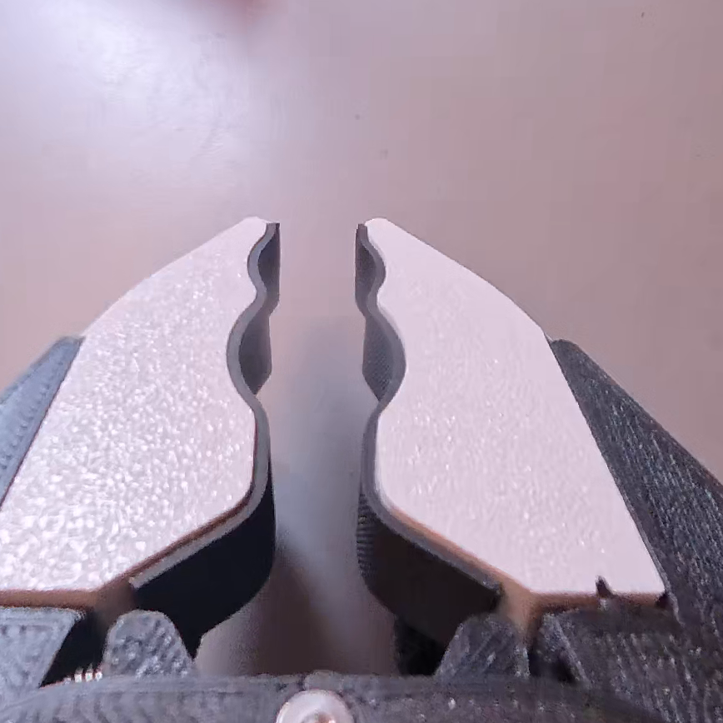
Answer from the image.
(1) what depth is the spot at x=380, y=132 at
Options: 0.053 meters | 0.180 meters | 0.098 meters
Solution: 0.180 meters
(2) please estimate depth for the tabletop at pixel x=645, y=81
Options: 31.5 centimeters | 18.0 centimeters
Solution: 18.0 centimeters
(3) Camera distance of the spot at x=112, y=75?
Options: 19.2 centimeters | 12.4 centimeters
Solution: 19.2 centimeters
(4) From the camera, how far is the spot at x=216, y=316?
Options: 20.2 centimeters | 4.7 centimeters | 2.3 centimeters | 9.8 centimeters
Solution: 9.8 centimeters
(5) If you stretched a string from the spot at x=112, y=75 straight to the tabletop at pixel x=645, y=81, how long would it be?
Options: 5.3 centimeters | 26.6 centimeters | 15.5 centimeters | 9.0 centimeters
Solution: 15.5 centimeters
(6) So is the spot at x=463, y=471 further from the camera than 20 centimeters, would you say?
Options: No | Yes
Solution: No
